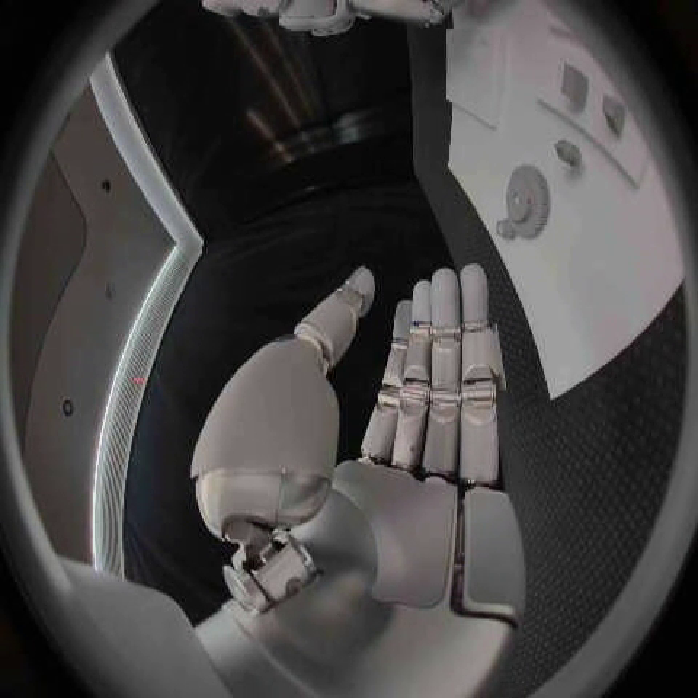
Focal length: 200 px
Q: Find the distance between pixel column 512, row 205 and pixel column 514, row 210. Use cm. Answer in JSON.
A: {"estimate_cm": 0.5}
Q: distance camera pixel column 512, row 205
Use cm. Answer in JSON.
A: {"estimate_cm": 14.2}
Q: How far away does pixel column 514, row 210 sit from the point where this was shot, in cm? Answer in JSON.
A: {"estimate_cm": 14.1}
